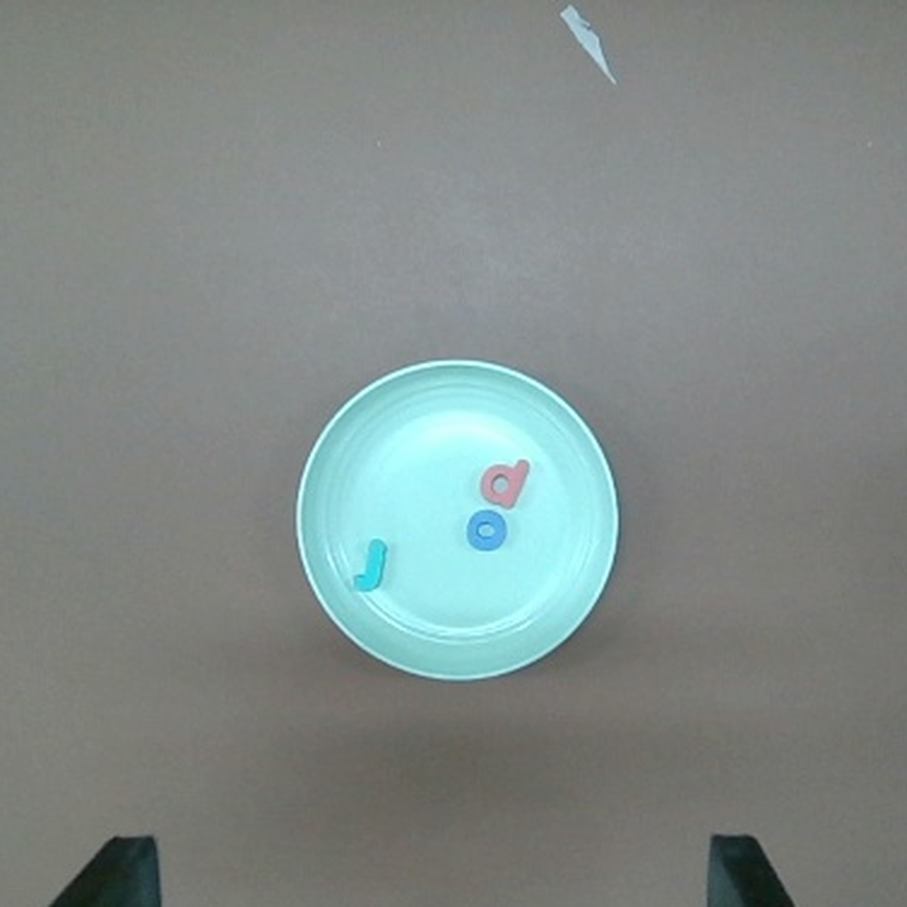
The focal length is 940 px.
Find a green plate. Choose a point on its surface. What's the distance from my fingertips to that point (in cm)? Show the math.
Where the fingertips would meet: pixel (437, 858), depth ≈ 16.4 cm
Green plate: pixel (458, 477), depth ≈ 58.9 cm
Forward = object depth - fingertip depth = 58.9 - 16.4 = 42.5 cm
Right of the fingertips ≈ -1.3 cm
Down from the fingertips ≈ -8.0 cm
Straight-line distance = √(forward² + right² + down²) = √(42.5² + (-1.3)² + (-8.0)²) = 43.3 cm
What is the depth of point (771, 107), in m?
0.57
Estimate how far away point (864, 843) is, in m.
0.61
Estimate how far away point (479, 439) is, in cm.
58.6
